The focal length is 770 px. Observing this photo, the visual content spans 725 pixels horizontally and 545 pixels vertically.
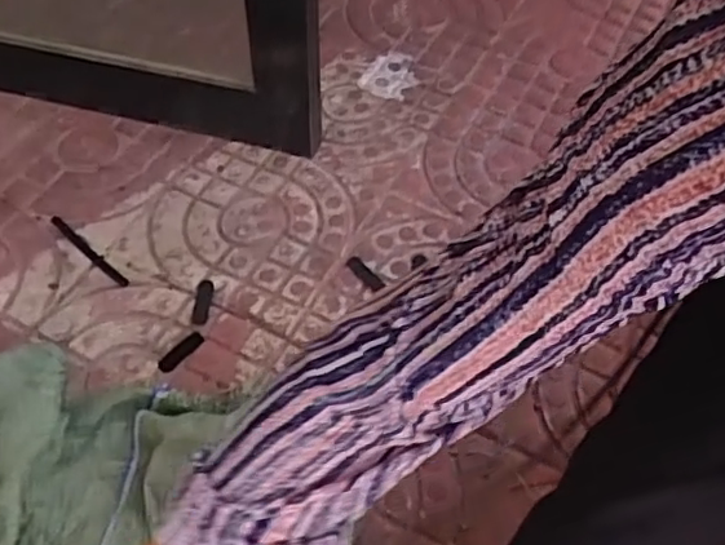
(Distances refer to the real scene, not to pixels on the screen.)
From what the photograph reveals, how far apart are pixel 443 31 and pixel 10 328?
0.794 meters

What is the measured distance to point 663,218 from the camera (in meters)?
0.237

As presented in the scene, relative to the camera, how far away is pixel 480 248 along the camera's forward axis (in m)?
0.301

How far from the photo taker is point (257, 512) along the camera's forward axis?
362 mm

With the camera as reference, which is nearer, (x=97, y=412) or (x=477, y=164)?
(x=97, y=412)

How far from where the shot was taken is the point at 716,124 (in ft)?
0.709

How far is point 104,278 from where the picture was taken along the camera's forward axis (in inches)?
34.97

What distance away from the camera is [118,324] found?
85.1cm

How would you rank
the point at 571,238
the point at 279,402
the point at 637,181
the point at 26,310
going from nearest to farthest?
the point at 637,181
the point at 571,238
the point at 279,402
the point at 26,310

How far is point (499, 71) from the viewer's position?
1184 millimetres

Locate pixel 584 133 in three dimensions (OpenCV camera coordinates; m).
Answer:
(0.074, -0.046, 0.254)

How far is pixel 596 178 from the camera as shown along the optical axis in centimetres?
24.8

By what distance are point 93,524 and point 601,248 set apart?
618 mm

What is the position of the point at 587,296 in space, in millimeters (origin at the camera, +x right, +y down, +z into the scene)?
(78, 8, 267)

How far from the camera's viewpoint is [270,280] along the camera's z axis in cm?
89.6

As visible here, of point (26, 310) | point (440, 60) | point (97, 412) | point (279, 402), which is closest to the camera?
point (279, 402)

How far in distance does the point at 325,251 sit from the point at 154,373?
0.820 ft

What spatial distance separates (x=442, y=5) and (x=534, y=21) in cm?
15.5

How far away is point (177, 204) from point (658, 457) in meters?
0.701

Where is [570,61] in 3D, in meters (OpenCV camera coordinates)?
(0.328, -0.333, 1.212)

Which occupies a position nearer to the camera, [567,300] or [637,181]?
[637,181]

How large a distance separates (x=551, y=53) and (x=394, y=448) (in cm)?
99.4

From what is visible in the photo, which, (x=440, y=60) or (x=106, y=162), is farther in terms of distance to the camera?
(x=440, y=60)
